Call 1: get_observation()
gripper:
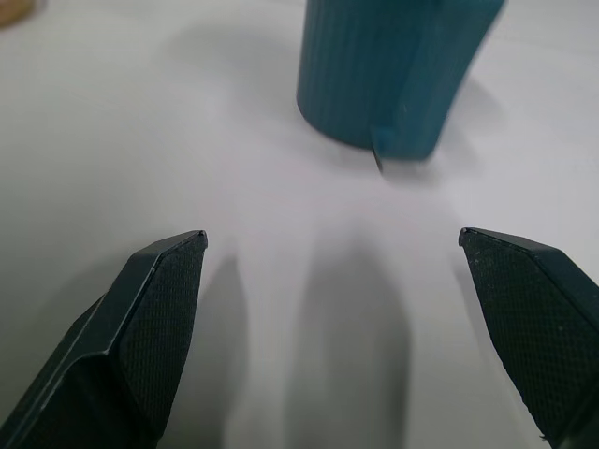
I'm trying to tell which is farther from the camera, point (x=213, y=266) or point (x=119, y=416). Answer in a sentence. Seen from the camera, of point (x=213, y=266) and point (x=119, y=416) the further one is point (x=213, y=266).
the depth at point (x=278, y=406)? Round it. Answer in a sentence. The z-distance from the camera to point (x=278, y=406) is 9 cm.
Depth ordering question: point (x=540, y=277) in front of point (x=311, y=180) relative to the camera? yes
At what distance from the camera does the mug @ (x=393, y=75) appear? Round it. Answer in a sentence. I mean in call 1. The picture puts the mug @ (x=393, y=75) at a depth of 13 cm.
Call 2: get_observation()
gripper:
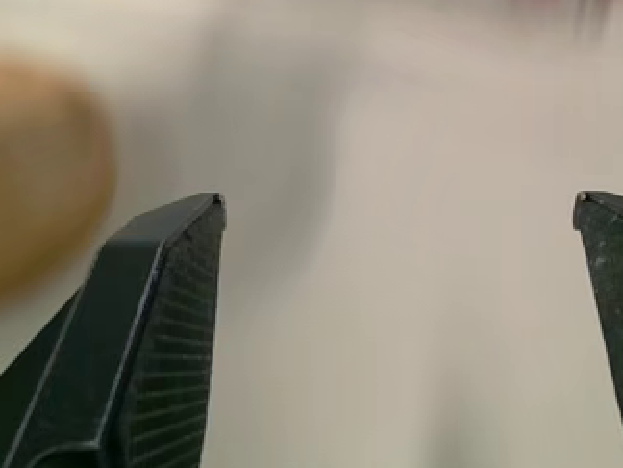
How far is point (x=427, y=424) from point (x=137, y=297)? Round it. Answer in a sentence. The direct distance between point (x=427, y=424) and point (x=137, y=297) works out to 12 cm.
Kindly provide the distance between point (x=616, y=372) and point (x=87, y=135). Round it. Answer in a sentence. The straight-line distance between point (x=616, y=372) and point (x=87, y=135) is 20 cm.
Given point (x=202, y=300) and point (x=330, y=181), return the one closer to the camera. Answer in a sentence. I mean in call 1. Of point (x=202, y=300) and point (x=330, y=181), the shallower in depth is point (x=202, y=300).
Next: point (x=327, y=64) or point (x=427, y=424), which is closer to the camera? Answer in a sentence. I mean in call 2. Between point (x=327, y=64) and point (x=427, y=424), the one closer to the camera is point (x=427, y=424).
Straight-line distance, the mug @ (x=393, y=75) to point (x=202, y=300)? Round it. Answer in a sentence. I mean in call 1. The real-world distance between the mug @ (x=393, y=75) and point (x=202, y=300) is approximately 10 cm.
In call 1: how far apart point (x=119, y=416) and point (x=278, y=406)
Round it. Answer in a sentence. A string stretched from point (x=119, y=416) to point (x=278, y=406) would measure 4 cm.
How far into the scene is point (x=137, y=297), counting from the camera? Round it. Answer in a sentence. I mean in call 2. Along the camera's viewing axis, point (x=137, y=297) is 7 cm out.
